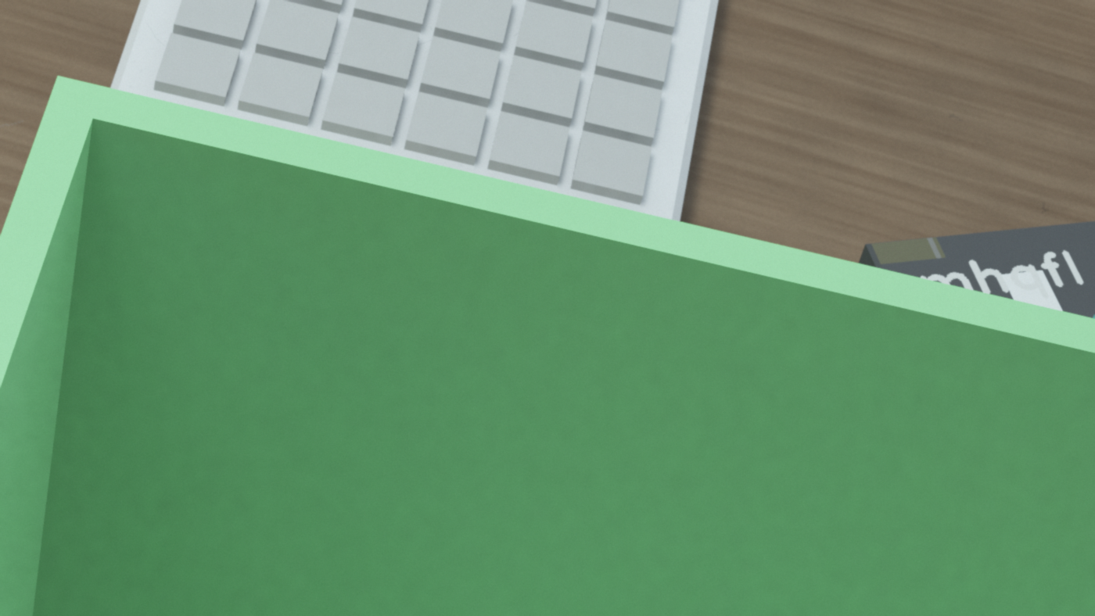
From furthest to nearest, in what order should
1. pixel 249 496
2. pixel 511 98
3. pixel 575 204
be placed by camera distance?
pixel 511 98
pixel 249 496
pixel 575 204

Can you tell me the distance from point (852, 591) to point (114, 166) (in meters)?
0.13

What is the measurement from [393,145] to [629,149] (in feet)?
0.17

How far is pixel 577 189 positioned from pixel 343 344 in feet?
0.91

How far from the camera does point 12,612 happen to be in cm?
53.4

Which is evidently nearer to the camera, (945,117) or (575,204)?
(575,204)

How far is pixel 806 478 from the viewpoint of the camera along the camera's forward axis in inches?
20.36

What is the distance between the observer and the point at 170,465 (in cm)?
53.6

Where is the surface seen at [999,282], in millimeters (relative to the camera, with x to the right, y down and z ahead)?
(91, -5, 707)

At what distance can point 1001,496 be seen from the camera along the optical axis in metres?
0.51

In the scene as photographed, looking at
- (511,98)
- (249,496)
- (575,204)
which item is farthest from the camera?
(511,98)

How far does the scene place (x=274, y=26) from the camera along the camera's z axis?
79.9 cm

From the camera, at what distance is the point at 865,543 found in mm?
526

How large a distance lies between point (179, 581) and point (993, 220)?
319mm

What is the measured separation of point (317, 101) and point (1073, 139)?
187 millimetres

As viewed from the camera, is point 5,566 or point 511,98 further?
point 511,98

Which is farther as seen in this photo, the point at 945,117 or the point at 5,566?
the point at 945,117

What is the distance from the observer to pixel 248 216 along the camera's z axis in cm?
49.5

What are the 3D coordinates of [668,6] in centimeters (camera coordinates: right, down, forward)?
(2.8, -7.1, 82.7)

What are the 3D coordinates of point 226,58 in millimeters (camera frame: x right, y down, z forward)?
(-72, -56, 789)

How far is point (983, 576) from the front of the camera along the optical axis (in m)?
0.53

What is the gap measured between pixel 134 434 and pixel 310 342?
0.123ft

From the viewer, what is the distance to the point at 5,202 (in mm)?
771
